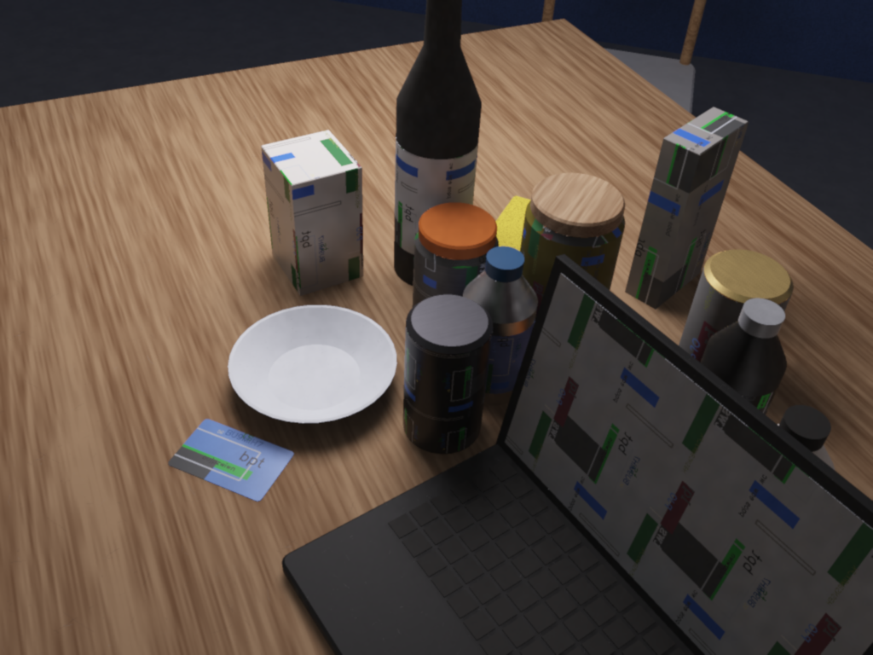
**2000 mm — is the box at [315, 211] closer than that to the camera? (yes/no)**
yes

**1000 mm — is the card at [231, 460] closer than that to the camera? (yes/no)**
yes

**310 mm — is the bottle at [506, 317] closer than that to the camera? (yes/no)**
no

**1100 mm — is the spot at pixel [343, 652] closer than that to the camera? (yes/no)**
yes

**400 mm — is the spot at pixel [636, 220] closer than that to the camera? (yes/no)**
no

**2000 mm — is the spot at pixel [155, 239] closer than that to the camera? (yes/no)**
yes

**please estimate depth for the spot at pixel [314, 592]**
Looks like 600 mm.

**What's the distance from my viewpoint to the spot at pixel [816, 530]?**
That's 480 mm.

